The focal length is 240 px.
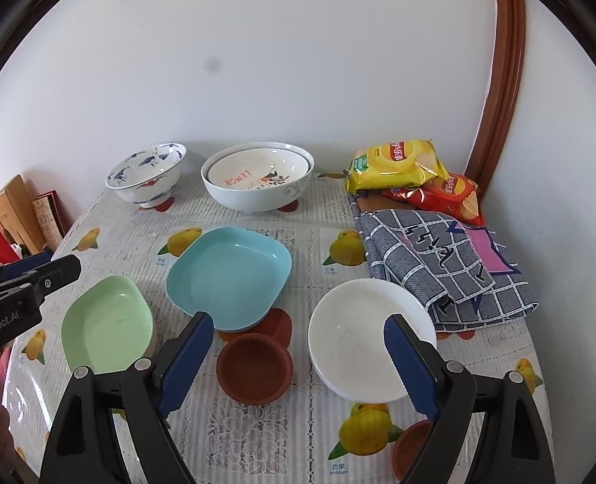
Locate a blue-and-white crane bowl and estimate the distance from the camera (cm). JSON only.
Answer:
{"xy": [148, 172], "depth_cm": 45.6}

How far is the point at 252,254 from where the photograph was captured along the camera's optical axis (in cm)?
32.3

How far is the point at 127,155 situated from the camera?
0.47 meters

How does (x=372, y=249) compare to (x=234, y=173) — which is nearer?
(x=372, y=249)

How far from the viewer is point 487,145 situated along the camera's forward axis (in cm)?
41.9

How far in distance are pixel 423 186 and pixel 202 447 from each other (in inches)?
19.81

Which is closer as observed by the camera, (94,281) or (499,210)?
(94,281)

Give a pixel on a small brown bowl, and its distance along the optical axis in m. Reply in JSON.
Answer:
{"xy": [254, 369], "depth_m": 0.207}

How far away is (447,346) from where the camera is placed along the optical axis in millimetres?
233

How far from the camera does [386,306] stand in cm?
23.1

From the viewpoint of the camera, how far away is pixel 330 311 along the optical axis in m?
0.22

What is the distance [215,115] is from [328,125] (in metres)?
0.24

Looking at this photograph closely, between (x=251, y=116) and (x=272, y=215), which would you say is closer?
(x=272, y=215)

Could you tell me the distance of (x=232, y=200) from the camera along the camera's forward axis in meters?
0.35

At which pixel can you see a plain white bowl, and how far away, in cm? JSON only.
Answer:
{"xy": [368, 336], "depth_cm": 22.7}

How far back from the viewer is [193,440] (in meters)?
0.16

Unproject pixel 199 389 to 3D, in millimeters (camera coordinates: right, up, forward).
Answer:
(-102, -151, 199)

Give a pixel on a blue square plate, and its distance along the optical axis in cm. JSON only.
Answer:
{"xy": [229, 272], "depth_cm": 30.5}

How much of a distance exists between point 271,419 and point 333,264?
213 millimetres

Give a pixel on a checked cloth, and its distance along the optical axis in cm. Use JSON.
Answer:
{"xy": [443, 258], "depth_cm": 29.8}

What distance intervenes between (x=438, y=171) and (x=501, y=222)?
0.28 metres

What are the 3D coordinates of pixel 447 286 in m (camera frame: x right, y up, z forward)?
(0.186, -0.055, 0.256)

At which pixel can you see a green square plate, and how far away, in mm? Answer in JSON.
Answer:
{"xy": [106, 324], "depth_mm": 227}
